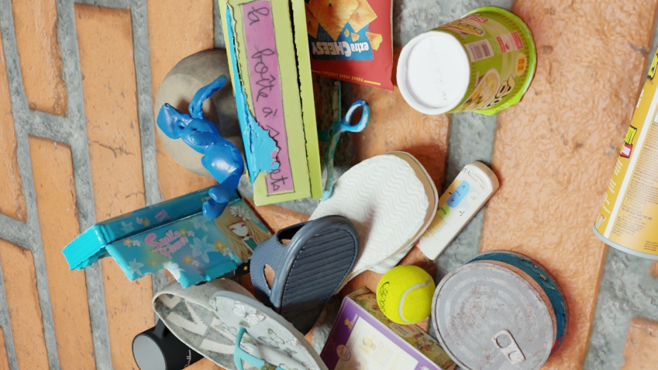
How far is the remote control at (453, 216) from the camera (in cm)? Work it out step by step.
Edge pixels: (489, 167), (418, 249)
Actual size across the view ≈ 11.3 cm
Size in the image = √((489 - 418)² + (249 - 167)²) = 108 px
Focal length ≈ 710 px
Depth = focal length × actual size / size in the image = 710 × 11.3 / 108 = 74.3 cm
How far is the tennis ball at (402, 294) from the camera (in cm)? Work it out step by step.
Edge pixels: (376, 290), (435, 290)
Actual size across the view ≈ 6.5 cm
Size in the image = 435 - 376 = 59 px
Depth = focal length × actual size / size in the image = 710 × 6.5 / 59 = 78.2 cm
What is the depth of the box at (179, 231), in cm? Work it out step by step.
Edge pixels: (71, 269), (253, 211)
Actual size across the view ≈ 23.6 cm
Size in the image = √((253 - 71)² + (269 - 211)²) = 191 px
Depth = focal length × actual size / size in the image = 710 × 23.6 / 191 = 87.7 cm
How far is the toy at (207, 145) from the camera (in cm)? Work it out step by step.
Edge pixels: (165, 103), (221, 214)
Actual size across the view ≈ 13.9 cm
Size in the image = √((221 - 165)² + (214 - 103)²) = 124 px
Depth = focal length × actual size / size in the image = 710 × 13.9 / 124 = 79.6 cm
